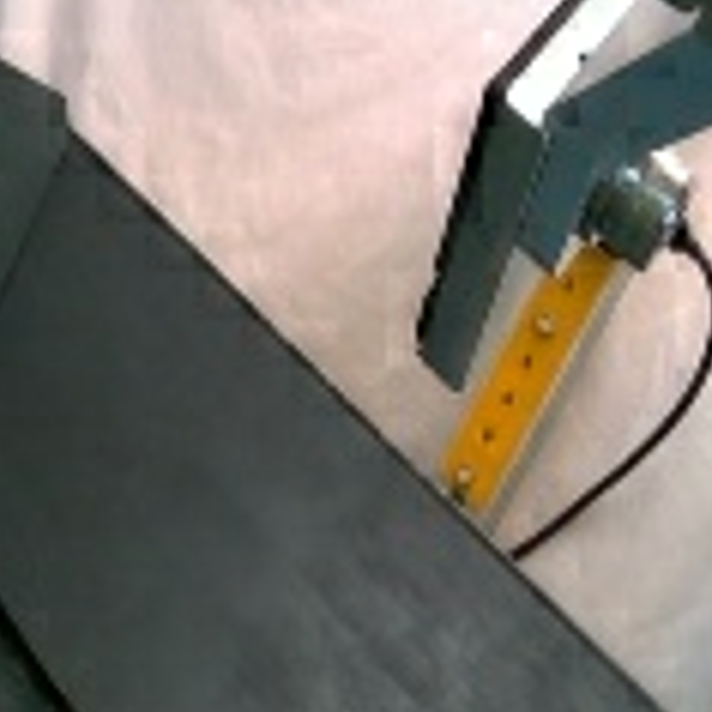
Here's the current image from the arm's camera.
From the lens, the spot at pixel column 340, row 87 is about 26.7 in away.
The range from the camera to the spot at pixel column 576, row 352 is 23.0 in.
The spot at pixel column 642, row 45 is at a depth of 4.2 in.
The estimated depth of the spot at pixel column 63, row 69 from the camera is 29.9 in.
From the spot at pixel column 612, row 340 to the spot at pixel column 642, row 45 it is 20.0 in.
The range from the camera to the spot at pixel column 383, row 702 is 18.1 in.
